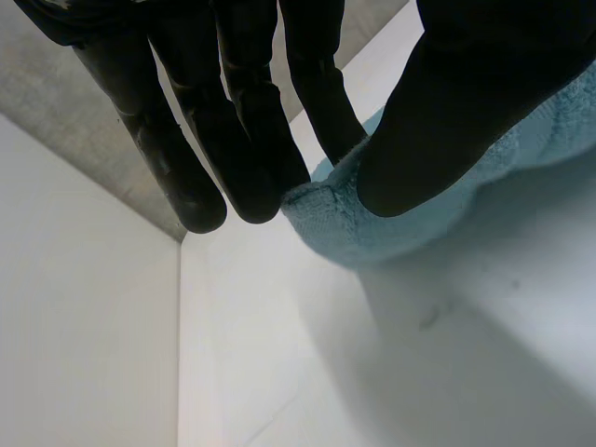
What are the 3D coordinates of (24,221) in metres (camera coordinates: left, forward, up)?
(0.343, 0.452, 0.007)

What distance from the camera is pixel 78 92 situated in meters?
0.62

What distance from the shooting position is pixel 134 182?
0.70 metres

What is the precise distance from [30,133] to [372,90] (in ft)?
1.91

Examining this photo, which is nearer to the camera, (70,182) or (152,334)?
(152,334)

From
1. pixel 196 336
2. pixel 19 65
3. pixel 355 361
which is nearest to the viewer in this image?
pixel 355 361

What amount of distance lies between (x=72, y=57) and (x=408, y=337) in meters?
0.67

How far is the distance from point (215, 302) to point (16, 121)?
18.57 inches

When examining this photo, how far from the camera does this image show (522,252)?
0.737 ft

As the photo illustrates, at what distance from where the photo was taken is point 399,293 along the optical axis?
0.28 m

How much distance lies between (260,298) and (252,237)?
0.14 meters

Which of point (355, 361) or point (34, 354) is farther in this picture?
point (34, 354)

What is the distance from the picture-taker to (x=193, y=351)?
17.88 inches

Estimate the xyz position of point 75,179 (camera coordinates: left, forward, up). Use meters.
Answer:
(0.381, 0.620, 0.081)

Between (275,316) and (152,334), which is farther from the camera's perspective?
(152,334)

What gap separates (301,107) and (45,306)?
54.3 cm

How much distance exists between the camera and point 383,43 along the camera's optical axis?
0.66m

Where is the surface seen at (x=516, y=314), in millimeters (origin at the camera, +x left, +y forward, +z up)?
(-124, 207, -50)

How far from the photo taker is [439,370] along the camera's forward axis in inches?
8.67

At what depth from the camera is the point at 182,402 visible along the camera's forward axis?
400 mm

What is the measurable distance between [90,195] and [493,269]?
62.2cm

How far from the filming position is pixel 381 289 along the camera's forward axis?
29.1 centimetres

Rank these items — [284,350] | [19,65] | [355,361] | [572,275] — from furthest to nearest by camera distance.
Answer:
[19,65], [284,350], [355,361], [572,275]
